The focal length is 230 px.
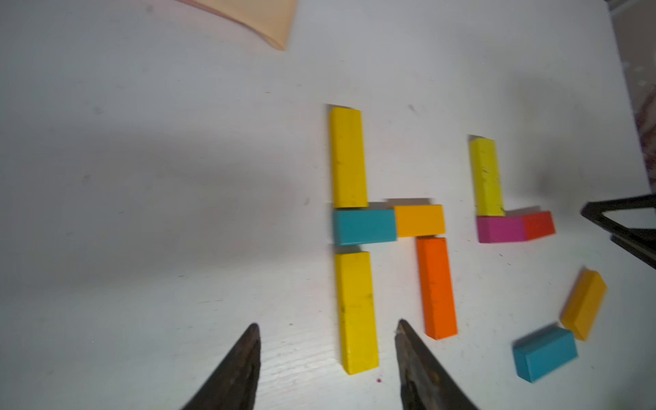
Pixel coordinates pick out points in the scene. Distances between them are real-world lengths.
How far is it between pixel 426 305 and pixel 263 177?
0.196 metres

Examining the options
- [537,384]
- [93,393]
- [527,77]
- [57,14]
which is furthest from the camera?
[527,77]

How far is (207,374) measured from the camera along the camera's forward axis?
0.167m

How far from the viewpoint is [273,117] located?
21.1cm

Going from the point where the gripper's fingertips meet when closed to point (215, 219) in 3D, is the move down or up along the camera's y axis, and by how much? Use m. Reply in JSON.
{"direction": "up", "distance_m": 0.037}

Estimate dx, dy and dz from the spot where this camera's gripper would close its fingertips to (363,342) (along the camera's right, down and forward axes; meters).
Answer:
(0.031, 0.060, 0.098)

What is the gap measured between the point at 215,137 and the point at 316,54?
13.1 centimetres

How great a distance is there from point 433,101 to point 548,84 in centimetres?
25.8

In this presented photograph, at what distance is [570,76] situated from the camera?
402mm

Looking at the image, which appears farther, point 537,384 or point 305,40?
point 537,384

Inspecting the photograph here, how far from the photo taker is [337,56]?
245 millimetres

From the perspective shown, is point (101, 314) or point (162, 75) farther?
point (162, 75)

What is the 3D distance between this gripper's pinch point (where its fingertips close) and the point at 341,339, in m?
0.117

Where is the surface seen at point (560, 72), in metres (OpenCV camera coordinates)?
(0.403, -0.207, 0.394)

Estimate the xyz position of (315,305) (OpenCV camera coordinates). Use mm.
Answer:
(-10, 85, 199)

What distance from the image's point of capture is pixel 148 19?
0.617 ft

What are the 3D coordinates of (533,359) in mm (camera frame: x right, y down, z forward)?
(232, 166, 257)

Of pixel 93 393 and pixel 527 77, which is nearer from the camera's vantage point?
pixel 93 393

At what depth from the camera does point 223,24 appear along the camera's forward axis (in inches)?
8.20

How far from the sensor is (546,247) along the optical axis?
313 millimetres

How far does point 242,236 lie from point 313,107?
13.2 centimetres

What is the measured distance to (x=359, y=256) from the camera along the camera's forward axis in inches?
7.99

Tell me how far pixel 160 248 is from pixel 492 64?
45.4 centimetres

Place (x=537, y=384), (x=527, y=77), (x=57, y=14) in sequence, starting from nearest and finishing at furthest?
1. (x=57, y=14)
2. (x=537, y=384)
3. (x=527, y=77)

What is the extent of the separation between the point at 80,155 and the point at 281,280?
0.166m

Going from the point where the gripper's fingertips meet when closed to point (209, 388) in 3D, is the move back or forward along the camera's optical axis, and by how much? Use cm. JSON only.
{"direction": "back", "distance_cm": 3.1}

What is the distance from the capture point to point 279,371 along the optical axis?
18.3 centimetres
